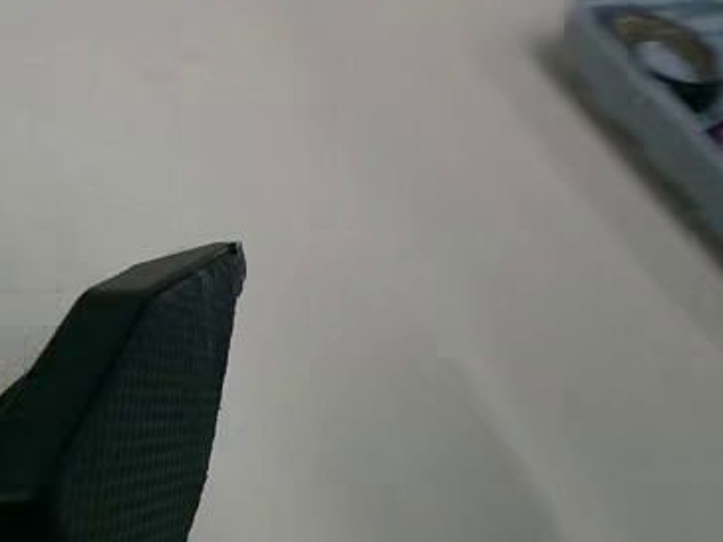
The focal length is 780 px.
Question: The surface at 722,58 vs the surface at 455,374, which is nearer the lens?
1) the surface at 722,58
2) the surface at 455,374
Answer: 2

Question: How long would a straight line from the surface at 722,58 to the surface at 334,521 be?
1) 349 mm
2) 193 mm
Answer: 2

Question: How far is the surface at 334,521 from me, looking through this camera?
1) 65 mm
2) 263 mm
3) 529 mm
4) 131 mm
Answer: 4

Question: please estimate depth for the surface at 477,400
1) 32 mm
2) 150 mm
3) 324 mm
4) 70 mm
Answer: 2

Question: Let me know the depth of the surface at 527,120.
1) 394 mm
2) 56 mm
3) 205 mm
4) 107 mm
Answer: 3

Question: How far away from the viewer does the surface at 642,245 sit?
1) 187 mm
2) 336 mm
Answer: 1

